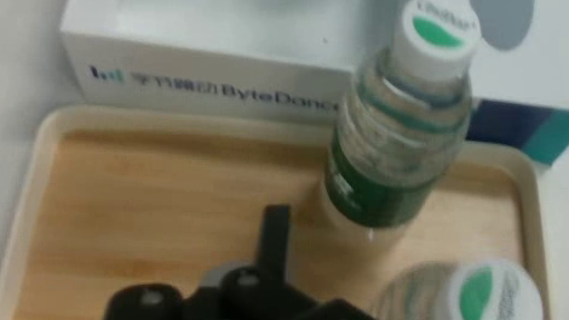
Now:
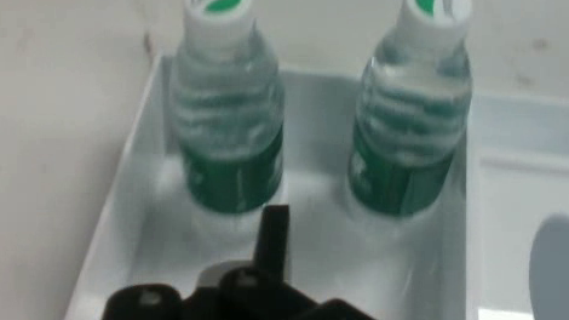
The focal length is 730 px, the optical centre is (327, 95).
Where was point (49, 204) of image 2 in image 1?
out of view
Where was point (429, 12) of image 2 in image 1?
out of view
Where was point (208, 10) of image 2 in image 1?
out of view
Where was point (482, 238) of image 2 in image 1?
out of view
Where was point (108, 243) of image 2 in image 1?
out of view
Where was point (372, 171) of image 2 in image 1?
out of view
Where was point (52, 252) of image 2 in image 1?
out of view
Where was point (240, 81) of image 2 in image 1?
out of view
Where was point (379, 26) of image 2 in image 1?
out of view
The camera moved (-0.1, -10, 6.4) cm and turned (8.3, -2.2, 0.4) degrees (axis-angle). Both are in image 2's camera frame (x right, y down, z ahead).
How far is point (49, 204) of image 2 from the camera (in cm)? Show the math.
Match in image 1: out of view, so can't triangulate
Depth: about 46.2 cm
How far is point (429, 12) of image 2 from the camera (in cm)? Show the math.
Match in image 1: out of view, so can't triangulate
Depth: about 32.7 cm
